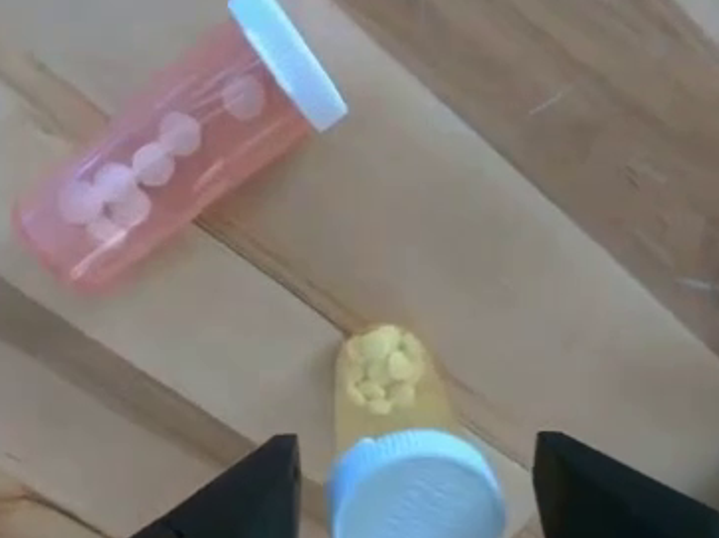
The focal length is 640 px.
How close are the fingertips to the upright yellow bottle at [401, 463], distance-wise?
about 1.4 cm
